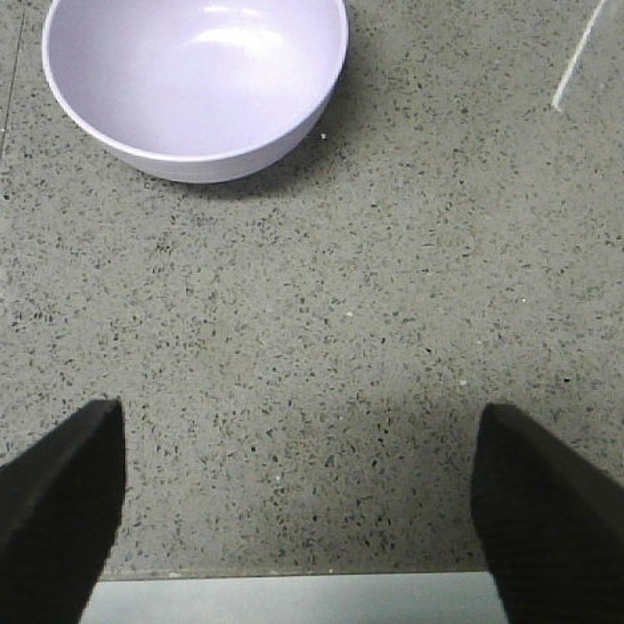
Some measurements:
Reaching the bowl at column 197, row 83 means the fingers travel 5 cm left, 5 cm up and 25 cm forward.
